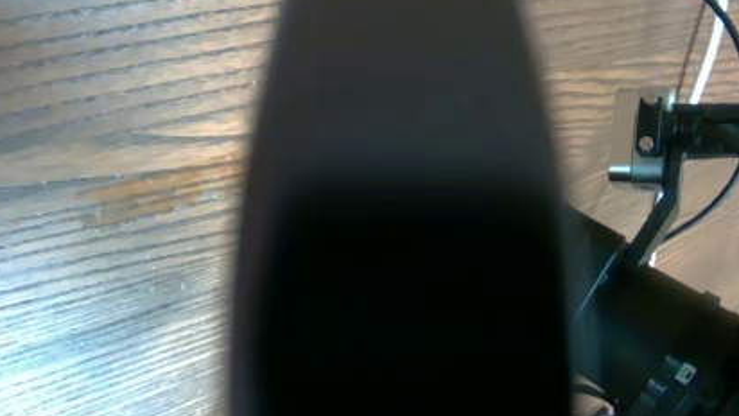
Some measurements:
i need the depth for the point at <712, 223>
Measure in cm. 62.5cm.
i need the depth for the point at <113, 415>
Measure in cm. 23.9cm.
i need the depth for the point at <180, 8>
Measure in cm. 20.2cm.
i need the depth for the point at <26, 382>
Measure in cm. 21.1cm.
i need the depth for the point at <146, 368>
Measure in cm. 24.2cm.
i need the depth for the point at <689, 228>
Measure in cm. 58.8cm.
